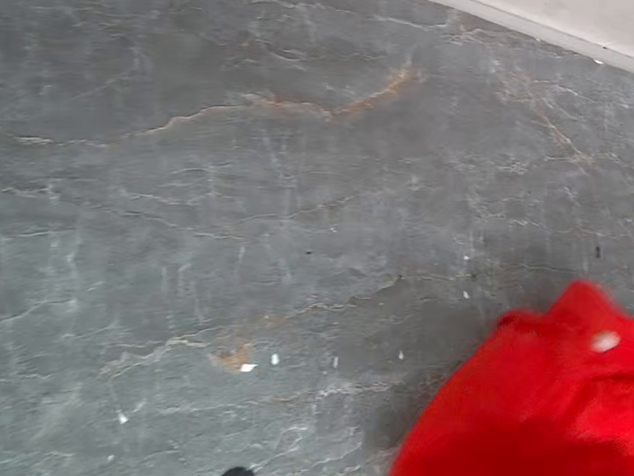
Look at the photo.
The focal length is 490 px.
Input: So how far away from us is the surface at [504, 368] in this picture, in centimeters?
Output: 27 cm.
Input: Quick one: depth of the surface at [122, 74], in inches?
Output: 13 in.
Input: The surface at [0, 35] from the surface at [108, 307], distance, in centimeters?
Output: 15 cm.
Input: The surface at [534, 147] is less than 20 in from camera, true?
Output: Yes.
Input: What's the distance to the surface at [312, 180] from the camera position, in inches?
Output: 13 in.
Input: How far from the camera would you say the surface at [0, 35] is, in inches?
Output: 13 in.
